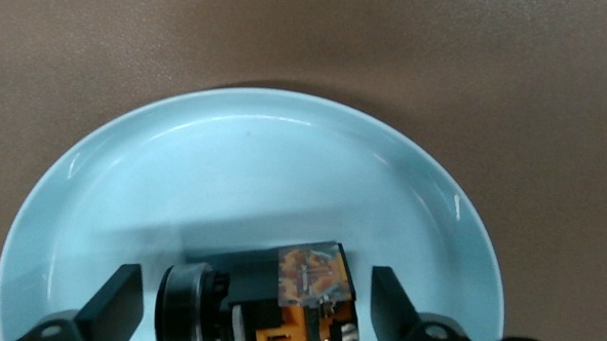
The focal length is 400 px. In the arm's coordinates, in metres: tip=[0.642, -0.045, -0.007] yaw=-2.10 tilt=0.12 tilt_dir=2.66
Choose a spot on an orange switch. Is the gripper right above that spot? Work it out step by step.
Orange switch: at (289, 313)
Where the gripper would land: (256, 288)
Offset right in the image: about 0.012 m
Offset up in the image: about 0.013 m, after correcting for the viewing angle (in raw pixels, the point is below the landing spot)
Image right, in the arm's axes = (cos(yaw), sin(yaw)) = (cos(-2.10), sin(-2.10)) = (-0.505, -0.863)
Image up, in the arm's axes = (-sin(yaw), cos(yaw)) = (0.863, -0.505)
Move = offset right * image right + offset up * image up = 0.012 * (-0.505, -0.863) + 0.013 * (0.863, -0.505) = (0.005, -0.017) m
Goal = tip + move = (0.642, -0.045) + (0.005, -0.017) = (0.647, -0.062) m
Distance to move = sqrt(0.005^2 + (-0.017)^2) = 0.018 m
Lined up (within 0.02 m)? 0.018 < 0.02, so yes
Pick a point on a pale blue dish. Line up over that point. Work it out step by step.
Pale blue dish: at (206, 164)
Where the gripper would land: (256, 288)
Offset right in the image: about -0.016 m
Offset up in the image: about 0.055 m
Image right, in the arm's axes = (cos(yaw), sin(yaw)) = (cos(-2.10), sin(-2.10)) = (-0.505, -0.863)
Image up, in the arm's axes = (-sin(yaw), cos(yaw)) = (0.863, -0.505)
Move = offset right * image right + offset up * image up = -0.016 * (-0.505, -0.863) + 0.055 * (0.863, -0.505) = (0.056, -0.014) m
Goal = tip + move = (0.642, -0.045) + (0.056, -0.014) = (0.698, -0.059) m
Distance to move = sqrt(0.056^2 + (-0.014)^2) = 0.058 m
Already lined up (within 0.02 m)? 0.058 >= 0.02, so no
